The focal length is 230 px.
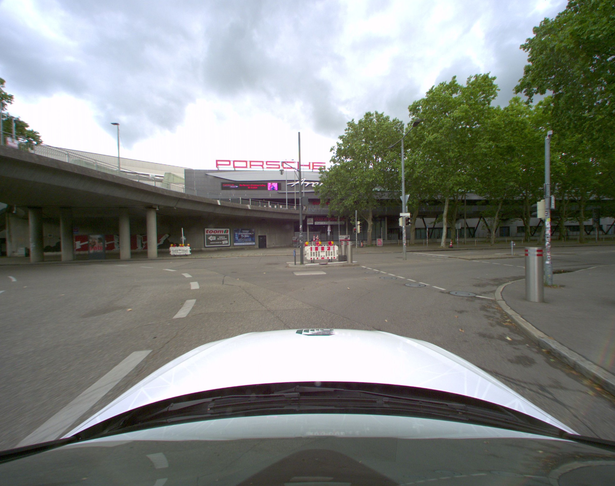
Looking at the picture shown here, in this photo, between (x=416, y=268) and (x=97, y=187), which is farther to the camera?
(x=97, y=187)

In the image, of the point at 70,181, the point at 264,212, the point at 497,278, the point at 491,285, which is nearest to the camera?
the point at 491,285

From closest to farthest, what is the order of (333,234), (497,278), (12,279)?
(497,278) < (12,279) < (333,234)

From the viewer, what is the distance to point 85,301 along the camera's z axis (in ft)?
20.0

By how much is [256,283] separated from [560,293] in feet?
29.5

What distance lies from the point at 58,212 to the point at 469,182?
146 feet

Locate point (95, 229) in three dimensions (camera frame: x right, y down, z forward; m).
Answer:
(-28.51, -1.59, 30.36)

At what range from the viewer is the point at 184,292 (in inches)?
282

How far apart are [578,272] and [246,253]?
993 inches

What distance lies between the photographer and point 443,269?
37.6ft

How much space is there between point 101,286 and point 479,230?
2798 inches

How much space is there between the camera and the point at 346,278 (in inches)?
367

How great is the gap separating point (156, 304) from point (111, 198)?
18980 millimetres

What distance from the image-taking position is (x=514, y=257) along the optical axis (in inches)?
639

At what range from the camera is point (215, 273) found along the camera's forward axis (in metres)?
11.4

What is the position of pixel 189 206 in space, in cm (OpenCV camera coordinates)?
(-1355, -389, 2560)

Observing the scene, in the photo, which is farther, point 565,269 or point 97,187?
point 97,187

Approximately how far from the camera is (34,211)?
2163 cm

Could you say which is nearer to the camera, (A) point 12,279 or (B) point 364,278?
(B) point 364,278

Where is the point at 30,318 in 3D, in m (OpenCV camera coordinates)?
(-5.81, 1.57, 4.76)

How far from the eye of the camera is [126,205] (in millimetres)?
22360

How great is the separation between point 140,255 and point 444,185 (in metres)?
35.7

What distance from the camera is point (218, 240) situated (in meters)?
33.7
